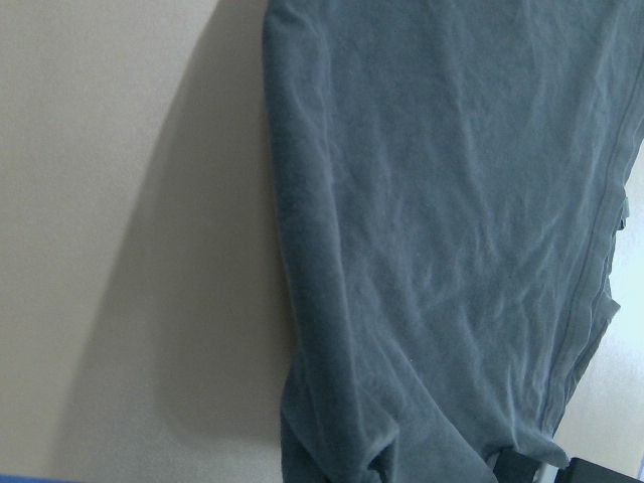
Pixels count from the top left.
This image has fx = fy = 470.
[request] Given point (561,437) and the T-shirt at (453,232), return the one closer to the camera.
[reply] T-shirt at (453,232)
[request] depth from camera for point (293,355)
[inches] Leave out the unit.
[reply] 8.6
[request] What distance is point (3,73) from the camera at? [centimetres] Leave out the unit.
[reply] 14.8
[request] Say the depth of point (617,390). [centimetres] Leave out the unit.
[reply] 43.6
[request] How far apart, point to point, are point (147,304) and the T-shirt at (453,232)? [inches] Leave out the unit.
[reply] 6.8
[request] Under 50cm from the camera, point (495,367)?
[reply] Yes.
